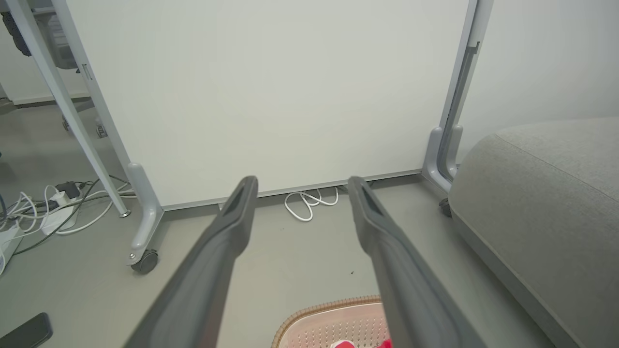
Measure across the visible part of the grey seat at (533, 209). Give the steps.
Physical size ≈ 39.5 cm
Endpoints: (533, 124), (533, 319)
Size in the image = 319 - 124 = 195 px
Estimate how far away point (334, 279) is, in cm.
59.4
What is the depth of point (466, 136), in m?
0.831
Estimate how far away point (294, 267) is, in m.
0.628
